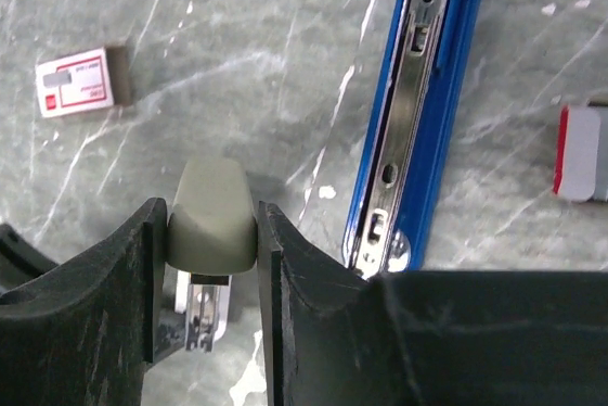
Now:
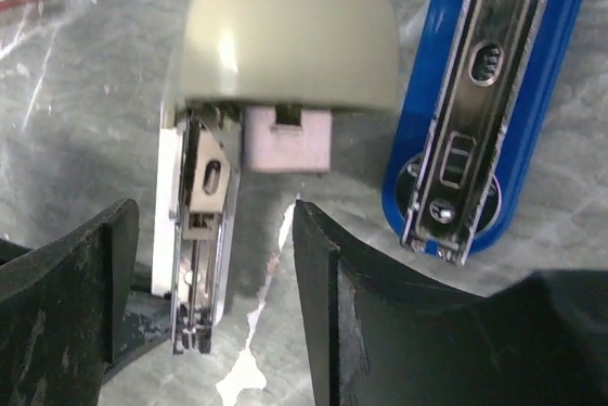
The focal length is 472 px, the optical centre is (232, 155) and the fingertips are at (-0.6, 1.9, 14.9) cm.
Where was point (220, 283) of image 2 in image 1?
[222, 308]
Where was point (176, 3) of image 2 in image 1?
[214, 118]
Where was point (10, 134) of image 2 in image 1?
[87, 196]
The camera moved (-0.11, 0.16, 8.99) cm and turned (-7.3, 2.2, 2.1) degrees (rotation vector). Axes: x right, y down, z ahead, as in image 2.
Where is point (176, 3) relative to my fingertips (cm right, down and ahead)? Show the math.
Match in image 1: (214, 118)
Lens distortion: small
Without the rotation = (214, 118) rotated by (7.3, -2.2, -2.1) degrees = (193, 57)
Parallax in y = 57 - 3 = 54 px
Pixels from centre = 57 - 155 = -98 px
Depth = (focal length * move down - pixels from centre * move ahead) / parallax = (472 * 0.16 - (-98) * 8.99) / 54 = (75.52 - (-881.02)) / 54 = 956.54 / 54 = 17.7 cm
Right of the camera = (x - centre x) * depth / focal length = (176 - 232) * 17.7 / 472 = -2.1 cm
Down from the camera = (y - centre y) * depth / focal length = (3 - 155) * 17.7 / 472 = -5.7 cm
From the fingertips = (right, down, depth) - fingertips = (-2.1, -5.7, 17.7) - (-0.6, 1.9, 14.9) = (-1.5, -7.6, 2.8) cm
If I closed now, would that point be between the fingertips? no
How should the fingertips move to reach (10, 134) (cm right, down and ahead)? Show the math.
Match in image 1: (87, 196)
Lens distortion: small
Without the rotation = (87, 196) rotated by (7.3, -2.2, -2.1) degrees = (68, 142)
Parallax in x = 68 - 10 = 58 px
Pixels from centre = 68 - 232 = -164 px
Depth = (focal length * move right - pixels from centre * move ahead) / parallax = (472 * (-0.11) - (-164) * 8.99) / 58 = (-51.92 - (-1474.36)) / 58 = 1422.44 / 58 = 24.5 cm
Right of the camera = (x - centre x) * depth / focal length = (10 - 232) * 24.5 / 472 = -11.5 cm
Down from the camera = (y - centre y) * depth / focal length = (134 - 155) * 24.5 / 472 = -1.1 cm
From the fingertips = (right, down, depth) - fingertips = (-11.5, -1.1, 24.5) - (-0.6, 1.9, 14.9) = (-10.9, -3.0, 9.6) cm
If I closed now, would that point be between the fingertips? no
